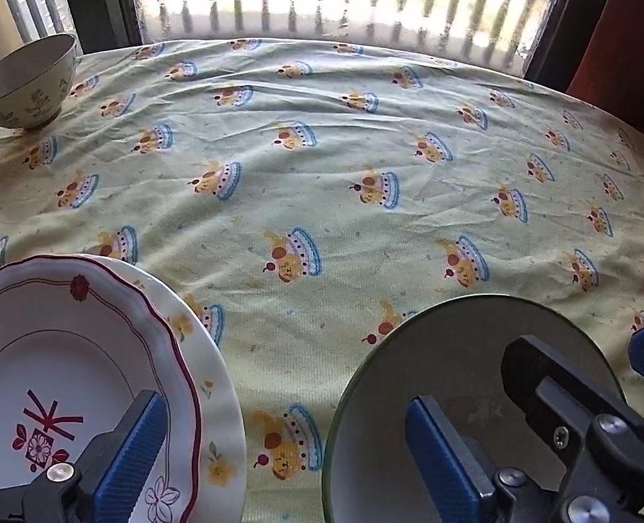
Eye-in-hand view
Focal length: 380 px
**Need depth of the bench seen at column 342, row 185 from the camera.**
27.8 centimeters

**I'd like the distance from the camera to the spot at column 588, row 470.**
5.2 centimeters

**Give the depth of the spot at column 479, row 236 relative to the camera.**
26.7 centimeters

